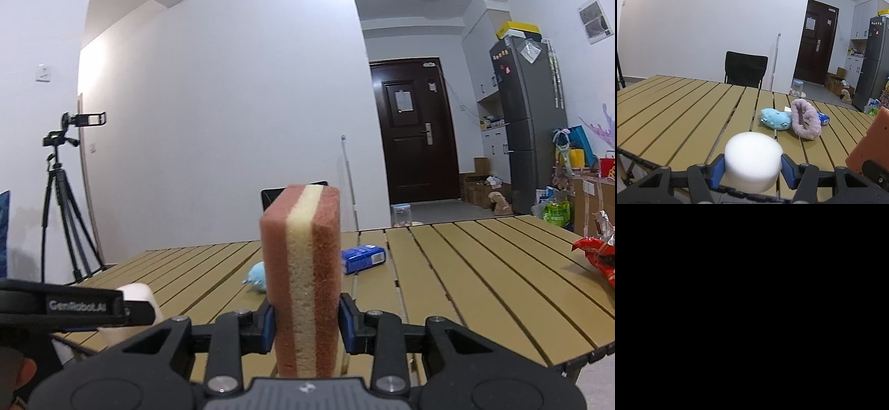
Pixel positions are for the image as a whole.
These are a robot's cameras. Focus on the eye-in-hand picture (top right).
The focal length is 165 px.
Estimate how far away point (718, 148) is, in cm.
29.9
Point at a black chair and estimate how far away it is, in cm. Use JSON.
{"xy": [746, 73], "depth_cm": 137.3}
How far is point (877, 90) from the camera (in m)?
2.162
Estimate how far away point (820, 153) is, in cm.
33.3
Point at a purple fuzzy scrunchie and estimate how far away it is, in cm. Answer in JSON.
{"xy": [806, 122], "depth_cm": 36.2}
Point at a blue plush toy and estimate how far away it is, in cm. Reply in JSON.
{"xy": [775, 119], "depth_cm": 37.9}
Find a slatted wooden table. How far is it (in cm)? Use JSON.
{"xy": [677, 111], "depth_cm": 40.4}
